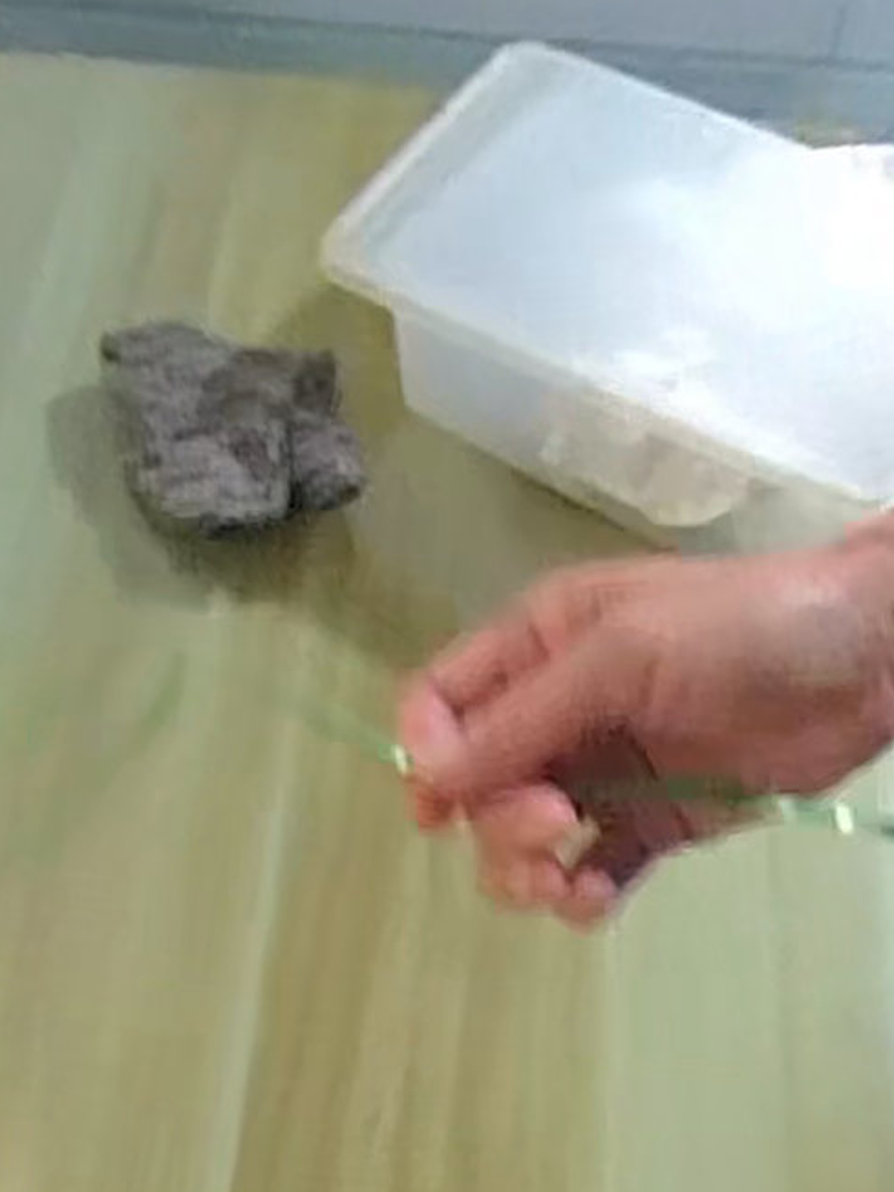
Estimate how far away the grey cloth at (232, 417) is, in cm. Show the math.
Endpoints: (113, 430), (352, 430)
Actual size ~ 11.6 cm
Size in pixels = 352 - 113 = 239 px
Focal length ~ 1460 px
Depth = focal length * actual size / size in pixels = 1460 * 11.6 / 239 = 70.9 cm
